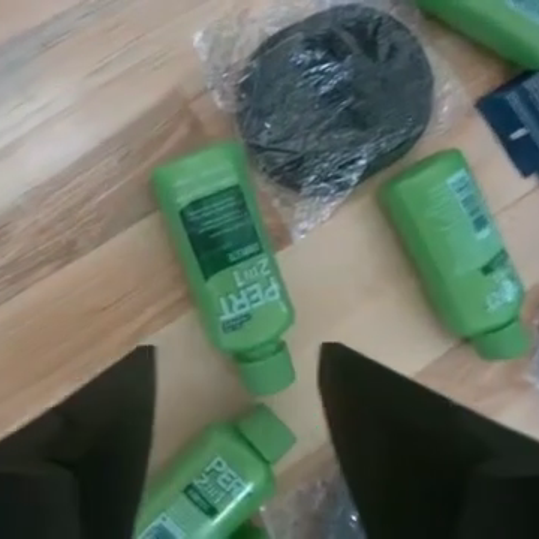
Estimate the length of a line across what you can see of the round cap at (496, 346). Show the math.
Physical size ≈ 2.3 cm
Opposite edges: (479, 353), (528, 335)
Size in pixels = √((528 − 479)² + (353 − 335)²) = 52 px
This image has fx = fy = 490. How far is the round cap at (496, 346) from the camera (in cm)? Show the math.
Depth = focal length × physical size / size in pixels = 490 × 2.3 / 52 = 21.7 cm
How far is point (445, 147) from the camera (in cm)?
23.2
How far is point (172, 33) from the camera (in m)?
0.203
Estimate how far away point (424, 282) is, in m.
0.223
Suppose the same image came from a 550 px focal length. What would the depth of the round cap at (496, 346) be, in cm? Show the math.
Depth = focal length × physical size / size in pixels = 550 × 2.3 / 52 = 24.3 cm
